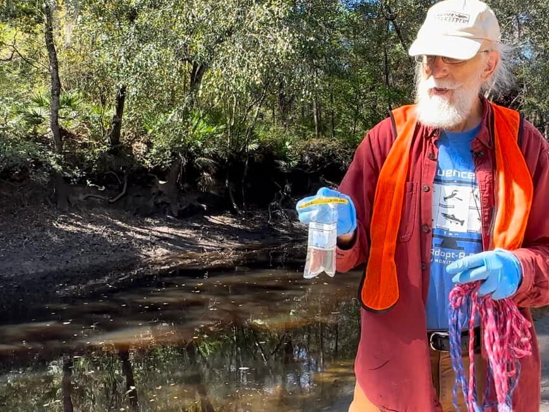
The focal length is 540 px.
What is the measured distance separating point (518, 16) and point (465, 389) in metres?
14.9

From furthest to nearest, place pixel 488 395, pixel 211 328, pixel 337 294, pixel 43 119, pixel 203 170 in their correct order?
1. pixel 203 170
2. pixel 43 119
3. pixel 337 294
4. pixel 211 328
5. pixel 488 395

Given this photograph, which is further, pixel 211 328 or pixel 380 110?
pixel 380 110

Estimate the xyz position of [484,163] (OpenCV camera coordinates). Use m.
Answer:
(0.67, -0.14, 1.69)

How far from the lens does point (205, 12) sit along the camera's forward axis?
417 inches

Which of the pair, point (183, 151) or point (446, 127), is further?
point (183, 151)

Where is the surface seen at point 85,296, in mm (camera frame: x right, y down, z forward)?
(-3057, 1473, 9080)

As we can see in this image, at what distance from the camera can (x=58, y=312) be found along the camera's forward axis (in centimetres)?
818

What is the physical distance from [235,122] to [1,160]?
5.62 meters

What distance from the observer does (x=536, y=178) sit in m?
1.66

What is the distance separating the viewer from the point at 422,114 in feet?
5.68

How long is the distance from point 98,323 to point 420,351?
6739 millimetres

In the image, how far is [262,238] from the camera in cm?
1435

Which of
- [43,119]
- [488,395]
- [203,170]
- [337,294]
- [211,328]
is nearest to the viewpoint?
[488,395]

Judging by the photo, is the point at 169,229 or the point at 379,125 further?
the point at 169,229

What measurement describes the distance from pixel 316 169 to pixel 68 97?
706 cm

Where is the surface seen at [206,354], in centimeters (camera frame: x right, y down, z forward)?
(-78, 173, 641)

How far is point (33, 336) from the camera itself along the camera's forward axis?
283 inches

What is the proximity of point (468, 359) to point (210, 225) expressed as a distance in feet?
41.6

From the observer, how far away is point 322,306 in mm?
8344

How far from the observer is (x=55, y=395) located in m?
5.40

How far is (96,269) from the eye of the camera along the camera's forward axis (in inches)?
439

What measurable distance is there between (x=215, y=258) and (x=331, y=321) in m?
5.19
